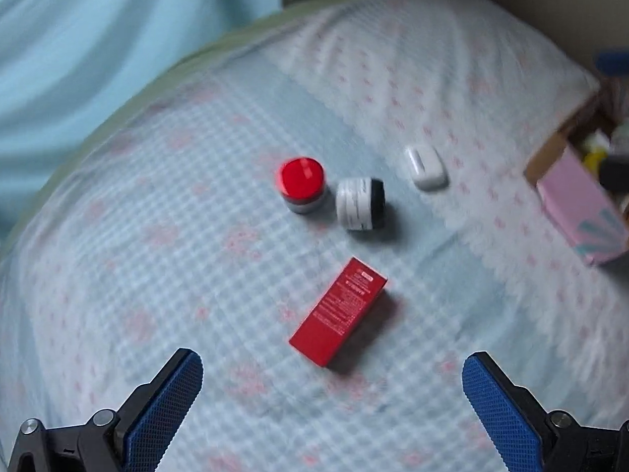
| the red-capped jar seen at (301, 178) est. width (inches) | 2 |
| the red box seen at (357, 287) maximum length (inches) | 4 |
